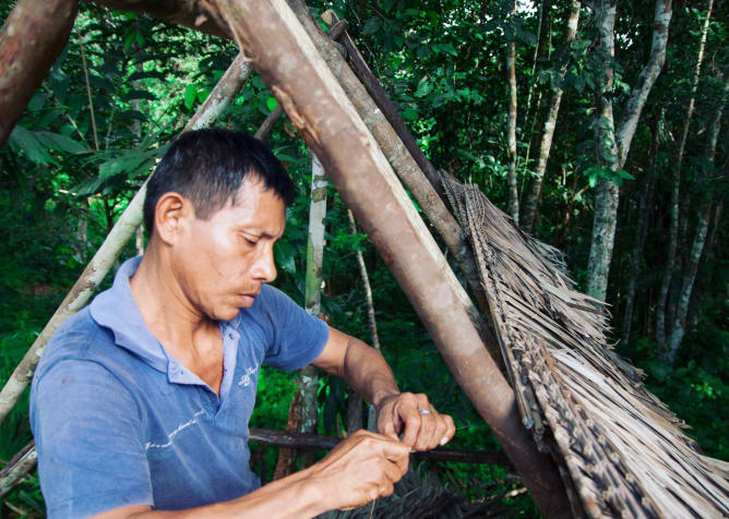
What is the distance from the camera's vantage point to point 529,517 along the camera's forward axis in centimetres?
298

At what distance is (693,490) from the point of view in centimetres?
94

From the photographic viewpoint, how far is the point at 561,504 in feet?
3.43

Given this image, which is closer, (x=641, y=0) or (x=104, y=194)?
(x=104, y=194)

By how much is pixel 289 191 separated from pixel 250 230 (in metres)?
0.18

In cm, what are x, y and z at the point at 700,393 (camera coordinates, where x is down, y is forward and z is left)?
(125, 432, -314)

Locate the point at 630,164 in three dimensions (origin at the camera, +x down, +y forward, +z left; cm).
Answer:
(-118, 573, -329)

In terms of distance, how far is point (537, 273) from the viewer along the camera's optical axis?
1736 millimetres

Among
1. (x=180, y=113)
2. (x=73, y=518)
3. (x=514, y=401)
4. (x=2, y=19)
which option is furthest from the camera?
(x=180, y=113)

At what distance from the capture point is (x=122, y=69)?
2883mm

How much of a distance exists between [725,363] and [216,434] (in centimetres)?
547

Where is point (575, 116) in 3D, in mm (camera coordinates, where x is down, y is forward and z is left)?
(-1650, 5312, -2428)

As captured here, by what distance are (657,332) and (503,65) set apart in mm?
3303

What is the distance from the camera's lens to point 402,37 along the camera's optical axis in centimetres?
268

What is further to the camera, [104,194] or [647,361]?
[647,361]

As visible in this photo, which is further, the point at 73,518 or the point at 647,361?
the point at 647,361

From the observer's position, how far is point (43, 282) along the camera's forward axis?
286 inches

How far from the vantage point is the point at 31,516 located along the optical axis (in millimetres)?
2803

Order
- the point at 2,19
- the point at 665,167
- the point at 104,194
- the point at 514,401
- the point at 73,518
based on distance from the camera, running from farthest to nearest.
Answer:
the point at 665,167
the point at 2,19
the point at 104,194
the point at 514,401
the point at 73,518

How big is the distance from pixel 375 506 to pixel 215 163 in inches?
61.5

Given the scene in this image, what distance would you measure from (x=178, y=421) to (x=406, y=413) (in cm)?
63

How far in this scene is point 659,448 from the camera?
3.44ft

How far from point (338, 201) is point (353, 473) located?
3948mm
